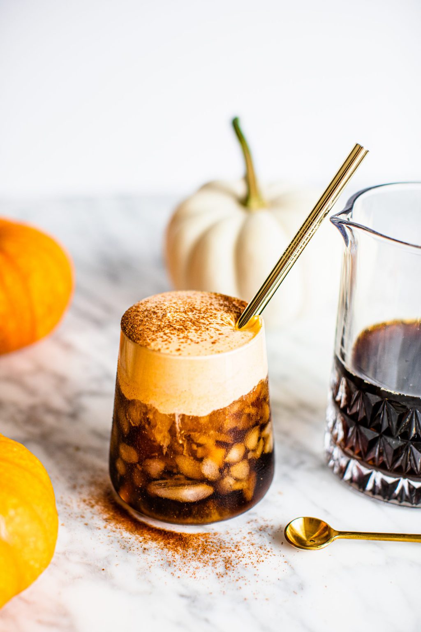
Which is nearer in depth, the white pumpkin seen at (x=250, y=244) or the pumpkin cream foam seen at (x=189, y=352)?
The pumpkin cream foam is the nearer one.
How far does the spoon bowl seen at (x=309, y=533) lie from the point of view of this shot? Round it.
It's about 50 cm away.
From this vantage point, how far off is the iced coffee drink seen at (x=191, y=411)? Round it.
47 cm.
